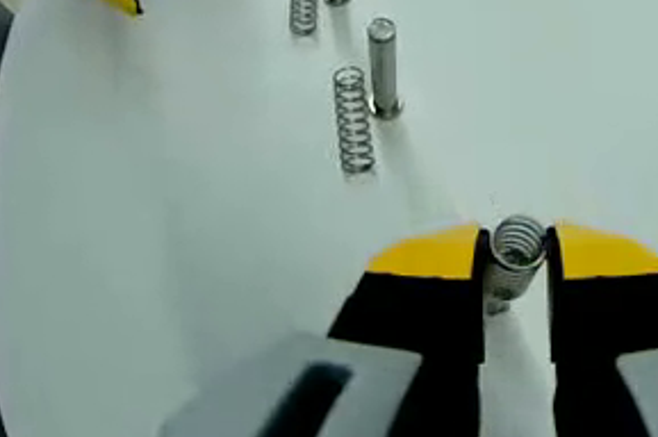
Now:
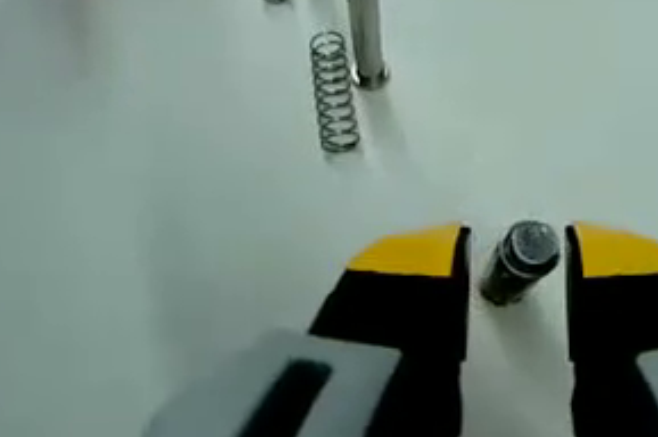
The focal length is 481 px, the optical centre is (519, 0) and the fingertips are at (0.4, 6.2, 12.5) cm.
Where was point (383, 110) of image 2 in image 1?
[397, 138]
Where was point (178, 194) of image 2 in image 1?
[211, 206]
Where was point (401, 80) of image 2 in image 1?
[414, 108]
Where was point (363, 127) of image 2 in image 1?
[378, 152]
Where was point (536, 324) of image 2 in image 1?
[519, 331]
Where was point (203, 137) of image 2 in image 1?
[235, 156]
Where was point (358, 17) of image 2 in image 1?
[377, 60]
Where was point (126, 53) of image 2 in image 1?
[164, 75]
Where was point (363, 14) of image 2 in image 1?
[381, 60]
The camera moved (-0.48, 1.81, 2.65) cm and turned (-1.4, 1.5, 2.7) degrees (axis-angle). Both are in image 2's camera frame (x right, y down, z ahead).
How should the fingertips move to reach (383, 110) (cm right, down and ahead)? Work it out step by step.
In image 1: (397, 138)
Lens distortion: too large to triangulate
Depth by eye ≈ 18.6 cm
Right of the camera ≈ -5.5 cm
Down from the camera ≈ 4.5 cm
From the fingertips = (right, down, depth) - fingertips = (-5.5, 4.5, 18.6) - (0.4, 6.2, 12.5) = (-5.9, -1.7, 6.1) cm
If I closed now, would that point be between the fingertips? no
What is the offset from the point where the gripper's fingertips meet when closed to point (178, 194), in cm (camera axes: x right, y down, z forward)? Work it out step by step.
In image 1: (211, 206)
Lens distortion: too large to triangulate
Depth by eye ≈ 13.8 cm
Right of the camera ≈ -13.0 cm
Down from the camera ≈ 7.4 cm
From the fingertips = (right, down, depth) - fingertips = (-13.0, 7.4, 13.8) - (0.4, 6.2, 12.5) = (-13.4, 1.2, 1.3) cm
If I closed now, would that point be between the fingertips? no
